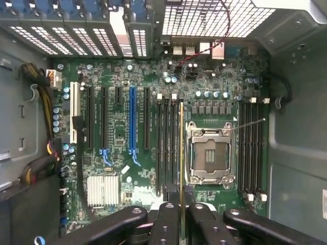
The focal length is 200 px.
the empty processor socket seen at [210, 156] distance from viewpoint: 0.303 meters
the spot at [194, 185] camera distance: 0.303 meters
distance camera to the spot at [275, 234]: 0.081 meters
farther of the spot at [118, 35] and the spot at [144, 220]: The spot at [118, 35]
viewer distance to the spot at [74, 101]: 0.281 meters
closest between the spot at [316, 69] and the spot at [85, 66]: The spot at [316, 69]
